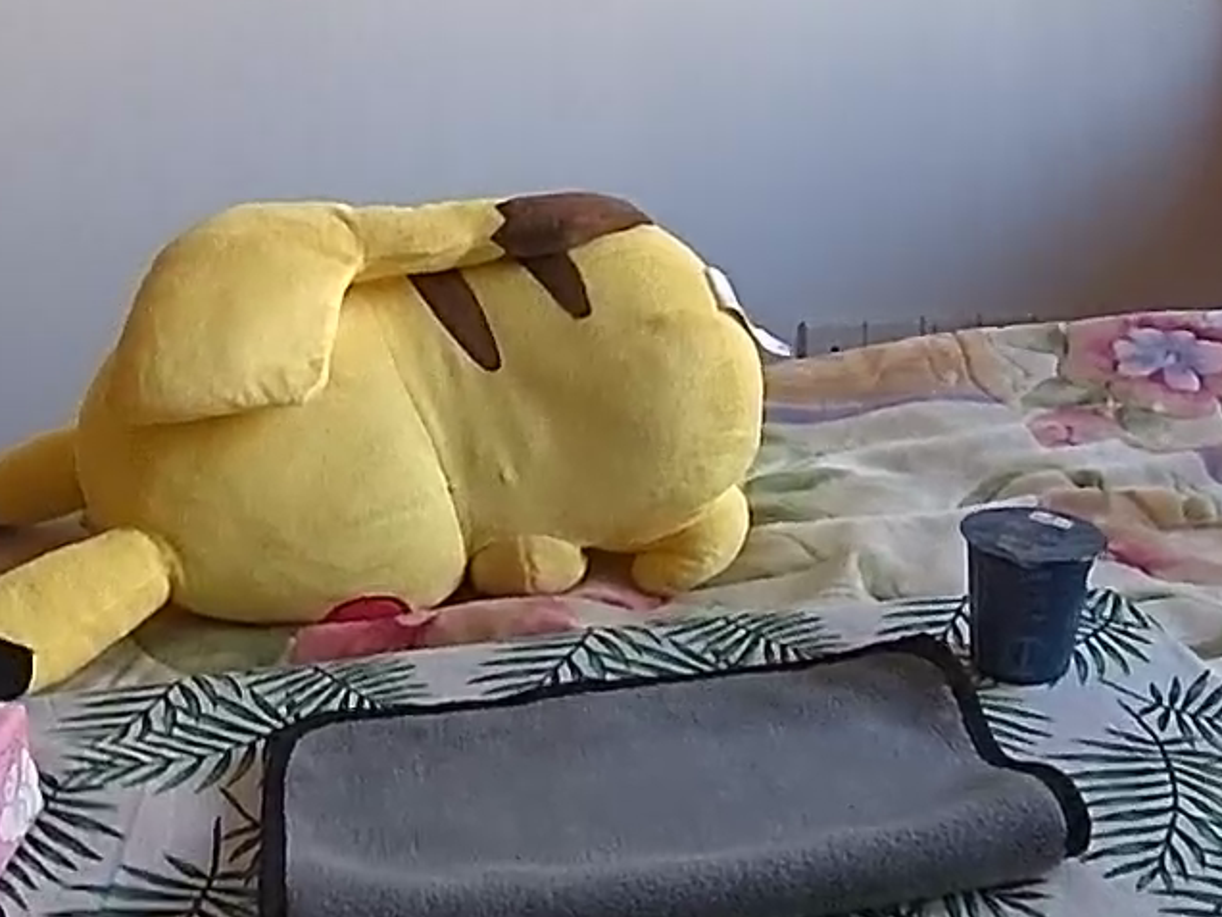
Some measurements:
[request] Nearer to camera: the blue cup, or the yellow plush toy?
(1) the yellow plush toy
(2) the blue cup
[reply] 2
[request] real length of the blue cup?
(1) 8.3 cm
(2) 5.1 cm
[reply] 1
[request] From where this photo was taken, how far away is the grey towel?
(1) 26.7 cm
(2) 108.8 cm
(3) 54.0 cm
[reply] 3
